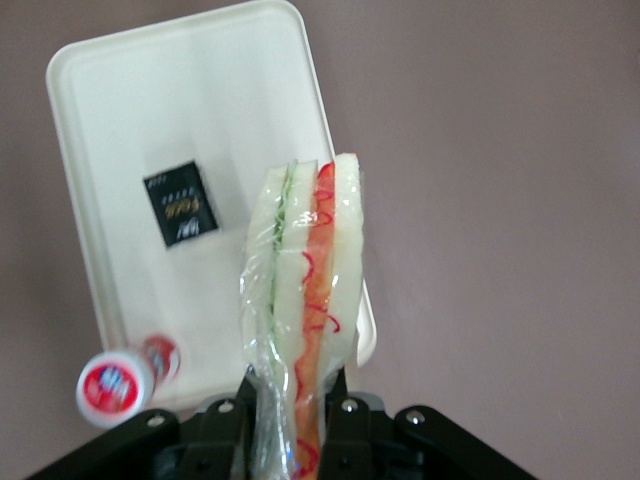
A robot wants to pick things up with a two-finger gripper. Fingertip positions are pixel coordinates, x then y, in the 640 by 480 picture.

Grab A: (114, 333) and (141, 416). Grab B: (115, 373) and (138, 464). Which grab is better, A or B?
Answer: A

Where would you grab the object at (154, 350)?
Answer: [[106, 339], [153, 413]]

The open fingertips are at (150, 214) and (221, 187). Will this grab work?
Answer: Yes

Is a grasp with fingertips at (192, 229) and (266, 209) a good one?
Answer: No

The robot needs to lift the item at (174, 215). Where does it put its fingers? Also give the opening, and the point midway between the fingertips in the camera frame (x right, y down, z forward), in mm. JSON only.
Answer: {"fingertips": [[153, 219], [223, 194]], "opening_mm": 75, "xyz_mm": [-136, -34, 384]}

